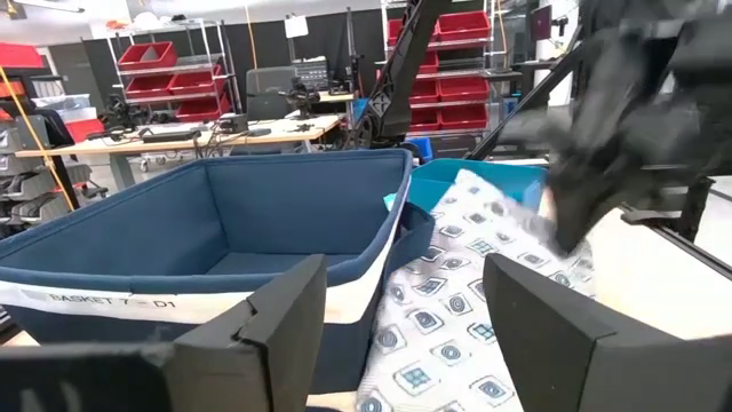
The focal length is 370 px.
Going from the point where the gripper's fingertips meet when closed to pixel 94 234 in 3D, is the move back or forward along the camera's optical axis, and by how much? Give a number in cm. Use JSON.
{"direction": "forward", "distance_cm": 19.8}

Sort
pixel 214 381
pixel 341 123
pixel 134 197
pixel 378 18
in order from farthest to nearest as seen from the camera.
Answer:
pixel 378 18 > pixel 341 123 > pixel 134 197 > pixel 214 381

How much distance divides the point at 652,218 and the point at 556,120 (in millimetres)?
306

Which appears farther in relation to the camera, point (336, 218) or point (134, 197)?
point (336, 218)

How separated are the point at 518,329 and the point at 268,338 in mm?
56

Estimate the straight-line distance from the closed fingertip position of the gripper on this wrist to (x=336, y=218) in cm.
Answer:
34.1

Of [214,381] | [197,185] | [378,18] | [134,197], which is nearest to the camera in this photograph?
[214,381]

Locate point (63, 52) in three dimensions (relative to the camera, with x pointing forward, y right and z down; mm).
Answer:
(3624, -3023, -1556)

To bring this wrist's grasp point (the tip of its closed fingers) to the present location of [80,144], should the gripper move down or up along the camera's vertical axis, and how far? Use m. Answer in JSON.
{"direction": "up", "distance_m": 0.373}

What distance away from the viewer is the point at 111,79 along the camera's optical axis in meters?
3.708

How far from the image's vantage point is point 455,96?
355.8cm

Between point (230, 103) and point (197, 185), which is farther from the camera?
point (230, 103)

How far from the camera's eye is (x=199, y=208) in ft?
1.432

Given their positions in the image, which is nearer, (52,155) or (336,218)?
(336,218)

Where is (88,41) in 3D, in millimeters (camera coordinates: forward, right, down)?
(3616, -2769, -1655)

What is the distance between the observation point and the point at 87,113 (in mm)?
2159

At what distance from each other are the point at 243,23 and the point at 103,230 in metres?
4.269

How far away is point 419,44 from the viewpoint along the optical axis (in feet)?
1.799

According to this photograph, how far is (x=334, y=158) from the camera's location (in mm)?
424

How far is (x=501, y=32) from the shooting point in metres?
3.502

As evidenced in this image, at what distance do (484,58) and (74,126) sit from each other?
329.0cm

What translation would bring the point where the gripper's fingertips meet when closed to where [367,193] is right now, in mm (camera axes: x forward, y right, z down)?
(321, -12, -37)

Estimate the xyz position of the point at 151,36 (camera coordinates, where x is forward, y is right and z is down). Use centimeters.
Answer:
(379.4, -225.2, -179.4)

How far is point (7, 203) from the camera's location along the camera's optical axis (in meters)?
2.164

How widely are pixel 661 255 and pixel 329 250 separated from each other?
1.255ft

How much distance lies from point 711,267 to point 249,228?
520mm

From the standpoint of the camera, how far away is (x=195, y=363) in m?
0.042
